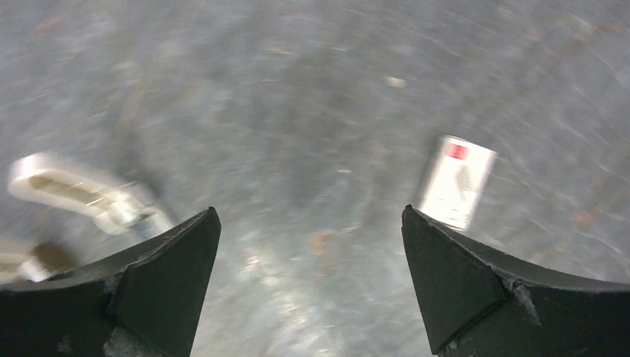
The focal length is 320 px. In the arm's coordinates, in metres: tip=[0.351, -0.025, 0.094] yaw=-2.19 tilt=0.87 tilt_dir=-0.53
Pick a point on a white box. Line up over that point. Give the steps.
White box: at (462, 166)
Where the gripper would land: (323, 200)
Error right in the image ≈ 0.090 m
Error up in the image ≈ 0.024 m
Image right, in the arm's axes = (cos(yaw), sin(yaw)) = (cos(-2.19), sin(-2.19)) = (-0.580, -0.814)
Image up, in the arm's axes = (-sin(yaw), cos(yaw)) = (0.814, -0.580)
Move = error right · image right + error up · image up = 0.090 · (-0.580, -0.814) + 0.024 · (0.814, -0.580) = (-0.033, -0.087) m
Goal = tip + move = (0.351, -0.025) + (-0.033, -0.087) = (0.318, -0.112) m
Length of the move = √((-0.033)² + (-0.087)²) = 0.093 m
Lined up already (within 0.02 m)? 0.093 ≥ 0.02, so no
